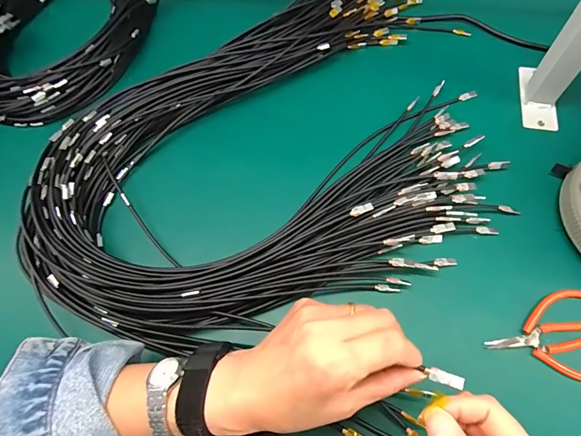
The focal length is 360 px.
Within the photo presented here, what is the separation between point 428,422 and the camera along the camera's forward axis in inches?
7.85

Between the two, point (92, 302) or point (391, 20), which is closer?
point (92, 302)

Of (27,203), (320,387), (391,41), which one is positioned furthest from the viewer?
(391,41)

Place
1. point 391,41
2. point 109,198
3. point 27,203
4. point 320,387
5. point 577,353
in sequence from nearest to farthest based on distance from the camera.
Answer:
point 320,387 → point 577,353 → point 27,203 → point 109,198 → point 391,41

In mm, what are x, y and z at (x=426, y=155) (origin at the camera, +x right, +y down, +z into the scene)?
(153, -69, 384)

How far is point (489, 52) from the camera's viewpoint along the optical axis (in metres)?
0.463

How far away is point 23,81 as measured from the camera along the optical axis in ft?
1.589

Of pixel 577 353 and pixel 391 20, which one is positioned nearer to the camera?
pixel 577 353

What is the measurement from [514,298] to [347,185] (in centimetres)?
19.5

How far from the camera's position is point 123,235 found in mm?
424

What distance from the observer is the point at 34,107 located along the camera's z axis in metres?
0.484

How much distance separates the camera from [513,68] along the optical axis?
44.5 centimetres

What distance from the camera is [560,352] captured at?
0.969 feet

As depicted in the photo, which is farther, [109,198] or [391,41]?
[391,41]

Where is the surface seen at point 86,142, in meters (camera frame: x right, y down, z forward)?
(-0.228, -0.086, 0.417)

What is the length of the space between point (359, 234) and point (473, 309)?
0.128 meters

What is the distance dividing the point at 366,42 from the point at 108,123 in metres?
0.350

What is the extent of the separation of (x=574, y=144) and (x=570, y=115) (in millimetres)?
41

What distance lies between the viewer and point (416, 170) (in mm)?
380

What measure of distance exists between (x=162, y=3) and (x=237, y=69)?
0.233m

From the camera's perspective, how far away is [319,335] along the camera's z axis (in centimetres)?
20.2

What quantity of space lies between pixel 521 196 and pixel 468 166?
6.2 cm

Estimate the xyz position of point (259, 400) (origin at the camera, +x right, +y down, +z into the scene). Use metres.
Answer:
(-0.018, 0.110, 0.219)
